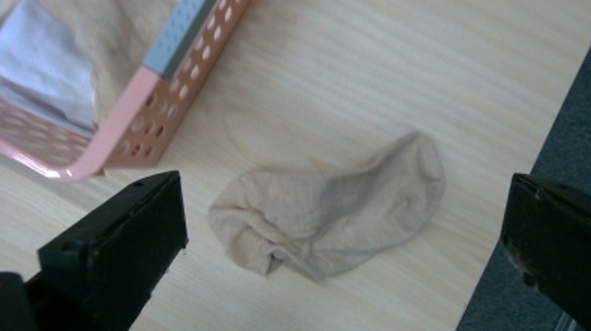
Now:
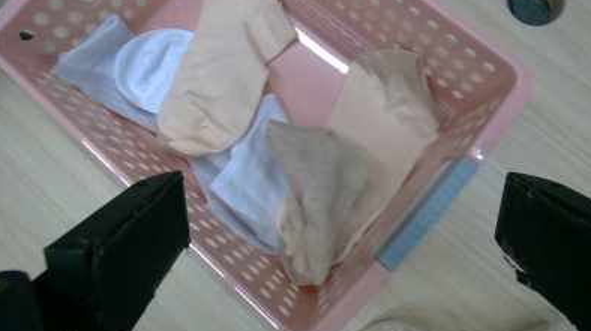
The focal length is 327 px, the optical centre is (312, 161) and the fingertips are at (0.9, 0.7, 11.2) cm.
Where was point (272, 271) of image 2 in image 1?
[79, 144]
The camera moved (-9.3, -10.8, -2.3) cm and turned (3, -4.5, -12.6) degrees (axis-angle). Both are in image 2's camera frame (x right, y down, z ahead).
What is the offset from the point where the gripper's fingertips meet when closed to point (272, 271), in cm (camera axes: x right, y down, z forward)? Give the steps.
Same point in image 1: (79, 144)
Lens distortion: small
Without the rotation = (79, 144) rotated by (-3, 4.5, 12.6) degrees = (123, 116)
Parallax in y = 116 − 271 = -155 px
Pixels from centre = 116 − 161 = -45 px
Depth = (focal length × move down − pixels from centre × move ahead) ÷ parallax = (327 × (-10.8) − (-45) × (-2.3)) ÷ (-155) = (-3531.6 − 103.5) ÷ (-155) = -3635.1 ÷ (-155) = 23.5 cm
Right of the camera = (x − centre x) × depth ÷ focal length = (272 − 312) × 23.5 ÷ 327 = -2.9 cm
Down from the camera = (y − centre y) × depth ÷ focal length = (271 − 161) × 23.5 ÷ 327 = 7.9 cm
From the fingertips = (right, down, depth) − fingertips = (-2.9, 7.9, 23.5) − (0.9, 0.7, 11.2) = (-3.8, 7.2, 12.3) cm
Between the fingers? no
